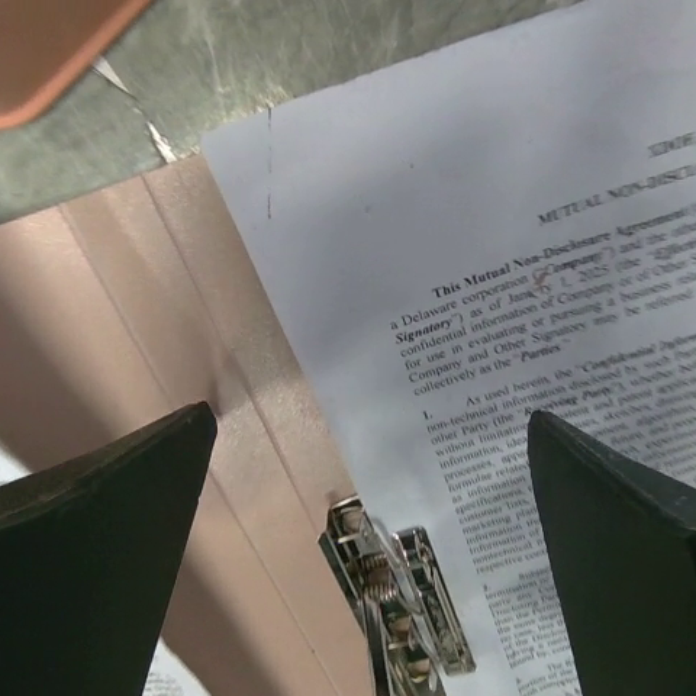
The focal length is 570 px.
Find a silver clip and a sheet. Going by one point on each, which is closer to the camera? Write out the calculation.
Silver clip: at (389, 576), depth ~ 17.8 cm
Sheet: at (580, 213), depth ~ 13.6 cm
Depths: 13.6 < 17.8
Answer: sheet
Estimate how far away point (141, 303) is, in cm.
14.1
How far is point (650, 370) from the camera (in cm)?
15.4
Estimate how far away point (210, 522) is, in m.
0.17
